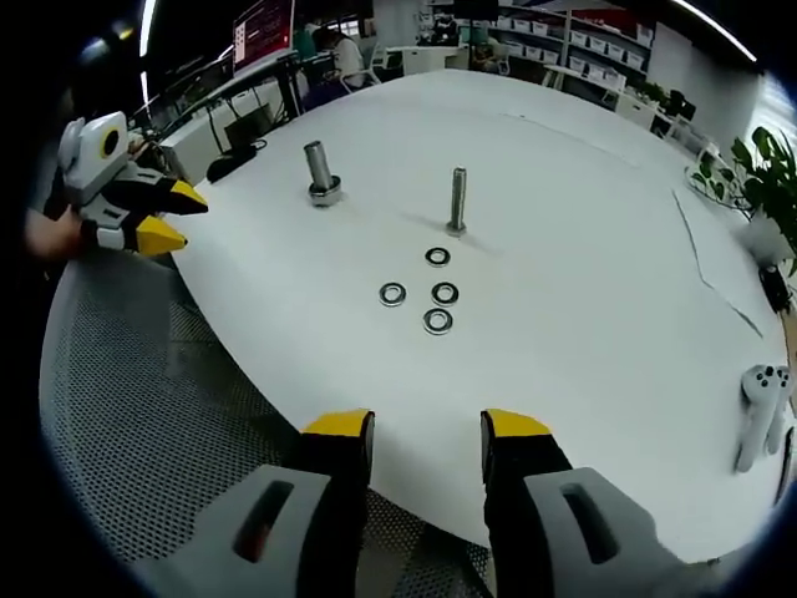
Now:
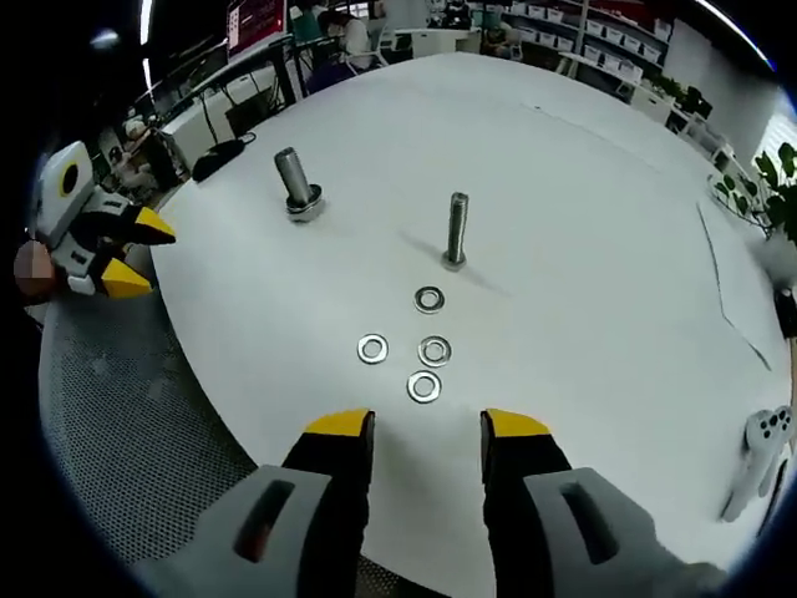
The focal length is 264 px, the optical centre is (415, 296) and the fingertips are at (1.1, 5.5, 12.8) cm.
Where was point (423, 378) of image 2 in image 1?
[436, 314]
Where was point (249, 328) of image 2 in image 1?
[276, 291]
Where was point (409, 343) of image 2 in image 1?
[422, 288]
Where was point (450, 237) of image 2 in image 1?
[452, 208]
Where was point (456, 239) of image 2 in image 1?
[457, 209]
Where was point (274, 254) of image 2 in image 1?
[298, 232]
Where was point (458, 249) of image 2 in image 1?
[459, 218]
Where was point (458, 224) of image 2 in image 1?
[459, 195]
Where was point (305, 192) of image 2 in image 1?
[327, 180]
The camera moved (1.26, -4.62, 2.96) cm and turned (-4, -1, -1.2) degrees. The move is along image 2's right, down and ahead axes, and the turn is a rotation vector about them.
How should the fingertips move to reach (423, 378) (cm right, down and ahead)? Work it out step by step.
Match in image 1: (436, 314)
Lens distortion: small
Without the rotation = (436, 314) rotated by (4, 1, 1.2) degrees = (440, 296)
Disparity in y = 296 − 378 = -82 px
Pixels from centre = 296 − 296 = 0 px
Depth = (focal length × move down − pixels from centre × move ahead) / disparity = (264 × (-4.62) − 0 × 2.96) / (-82) = (-1219.68 − 0) / (-82) = -1219.68 / (-82) = 14.9 cm
Right of the camera ≈ 0.4 cm
Down from the camera ≈ 4.8 cm
From the fingertips = (right, down, depth) − fingertips = (0.4, 4.8, 14.9) − (1.1, 5.5, 12.8) = (-0.7, -0.7, 2.1) cm
Between the fingers? no
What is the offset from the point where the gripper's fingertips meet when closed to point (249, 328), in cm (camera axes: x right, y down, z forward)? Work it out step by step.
Match in image 1: (276, 291)
Lens distortion: too large to triangulate
Depth ≈ 16.9 cm
Right of the camera ≈ -12.5 cm
Down from the camera ≈ 2.4 cm
From the fingertips = (right, down, depth) − fingertips = (-12.5, 2.4, 16.9) − (1.1, 5.5, 12.8) = (-13.6, -3.1, 4.1) cm
Between the fingers? no
